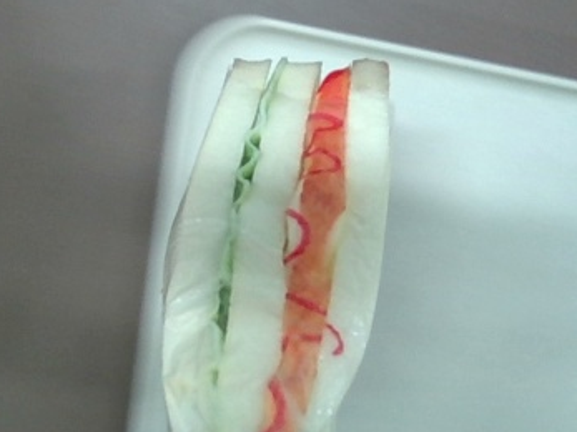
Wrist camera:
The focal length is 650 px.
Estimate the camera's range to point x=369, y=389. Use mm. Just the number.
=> 325
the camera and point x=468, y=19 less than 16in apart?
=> yes
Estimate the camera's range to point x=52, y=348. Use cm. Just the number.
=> 32.5
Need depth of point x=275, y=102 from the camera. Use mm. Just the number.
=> 161
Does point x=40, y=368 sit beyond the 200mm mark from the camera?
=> yes
